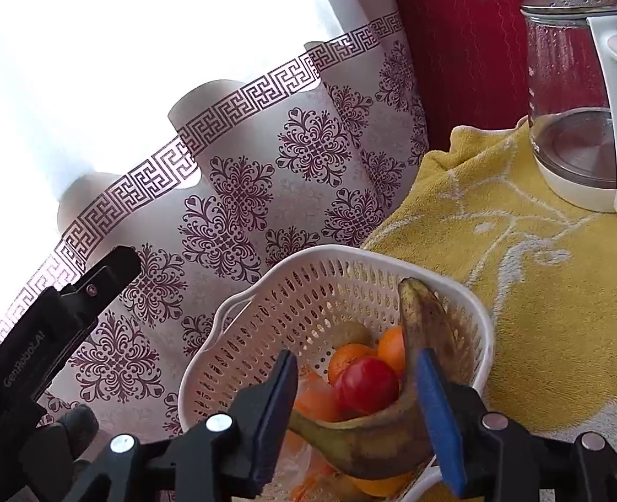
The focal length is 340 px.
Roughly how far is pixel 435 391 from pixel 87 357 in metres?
0.393

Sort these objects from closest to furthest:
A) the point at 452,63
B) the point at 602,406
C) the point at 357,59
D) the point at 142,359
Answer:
the point at 602,406, the point at 142,359, the point at 357,59, the point at 452,63

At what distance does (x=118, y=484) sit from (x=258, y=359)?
0.190 meters

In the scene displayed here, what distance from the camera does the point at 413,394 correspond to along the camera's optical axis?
5.65 inches

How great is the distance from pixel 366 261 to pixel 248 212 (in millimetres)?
362

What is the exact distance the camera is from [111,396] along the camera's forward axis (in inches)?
13.70

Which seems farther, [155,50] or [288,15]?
[288,15]

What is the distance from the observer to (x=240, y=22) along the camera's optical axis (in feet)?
1.466

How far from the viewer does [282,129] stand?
508 mm

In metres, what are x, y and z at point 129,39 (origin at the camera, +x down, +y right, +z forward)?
(-0.293, -0.261, 0.357)

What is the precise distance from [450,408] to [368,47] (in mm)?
647

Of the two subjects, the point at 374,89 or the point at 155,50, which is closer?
the point at 155,50

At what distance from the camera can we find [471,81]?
2.115 feet

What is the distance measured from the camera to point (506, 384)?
0.170m

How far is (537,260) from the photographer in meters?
0.215

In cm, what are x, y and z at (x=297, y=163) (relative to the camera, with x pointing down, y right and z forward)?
(-14.3, -2.0, 54.5)

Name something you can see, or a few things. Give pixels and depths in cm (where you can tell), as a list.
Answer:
- glass kettle (580, 94)
- browned banana (388, 442): 12.3 cm
- tomato (367, 384): 17.6 cm
- yellow towel (607, 348): 14.3 cm
- white perforated basket (271, 315): 24.6 cm

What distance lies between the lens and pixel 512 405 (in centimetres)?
16.0
